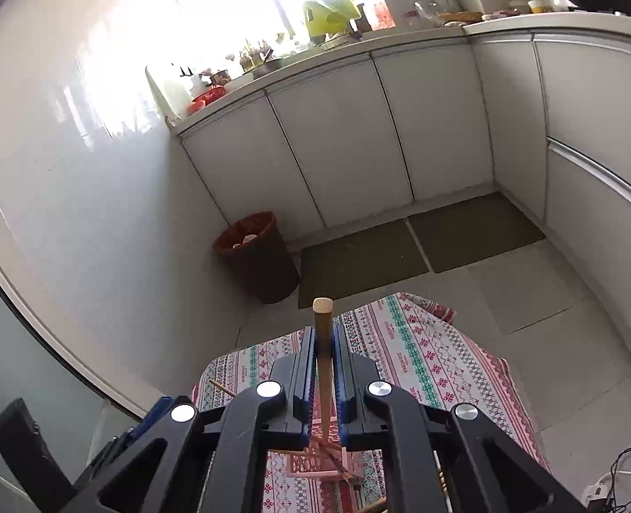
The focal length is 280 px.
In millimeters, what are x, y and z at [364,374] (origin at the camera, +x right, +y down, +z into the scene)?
(16, 39, 86)

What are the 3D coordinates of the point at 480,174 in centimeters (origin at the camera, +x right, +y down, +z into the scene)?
(71.3, -36.4, 101.6)

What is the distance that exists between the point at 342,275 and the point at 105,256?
823 mm

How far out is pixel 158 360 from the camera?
614 mm

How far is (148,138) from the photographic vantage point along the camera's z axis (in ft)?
2.546

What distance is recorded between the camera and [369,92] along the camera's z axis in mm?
857

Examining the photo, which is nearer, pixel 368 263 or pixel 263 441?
pixel 263 441

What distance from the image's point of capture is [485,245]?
882 millimetres

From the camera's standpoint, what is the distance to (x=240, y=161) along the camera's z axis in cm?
103.2

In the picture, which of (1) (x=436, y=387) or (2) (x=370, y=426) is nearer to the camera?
(2) (x=370, y=426)

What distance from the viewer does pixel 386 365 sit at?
43.1 centimetres

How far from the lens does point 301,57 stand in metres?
1.182

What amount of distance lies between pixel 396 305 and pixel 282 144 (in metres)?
0.759

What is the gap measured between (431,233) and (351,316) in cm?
68.9

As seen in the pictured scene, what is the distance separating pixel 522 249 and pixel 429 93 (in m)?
0.660

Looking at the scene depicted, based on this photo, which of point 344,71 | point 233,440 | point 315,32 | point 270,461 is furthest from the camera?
point 315,32

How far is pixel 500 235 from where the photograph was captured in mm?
886

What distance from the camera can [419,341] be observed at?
1.450 ft

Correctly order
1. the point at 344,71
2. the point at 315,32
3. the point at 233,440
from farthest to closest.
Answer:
the point at 315,32, the point at 344,71, the point at 233,440

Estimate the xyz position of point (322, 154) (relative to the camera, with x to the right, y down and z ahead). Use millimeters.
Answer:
(25, -390, 1009)

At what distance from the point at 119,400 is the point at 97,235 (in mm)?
399

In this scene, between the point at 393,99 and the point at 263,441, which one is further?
the point at 393,99

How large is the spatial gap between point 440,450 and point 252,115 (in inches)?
42.18
